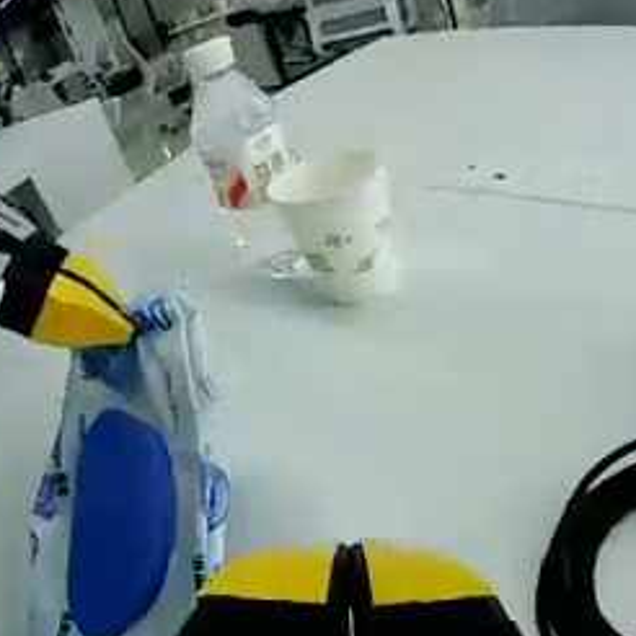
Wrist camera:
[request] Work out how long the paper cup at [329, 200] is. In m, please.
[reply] 0.101 metres.
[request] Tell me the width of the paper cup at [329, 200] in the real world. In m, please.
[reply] 0.062 metres.
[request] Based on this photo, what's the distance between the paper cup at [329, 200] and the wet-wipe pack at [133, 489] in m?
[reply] 0.192 metres.
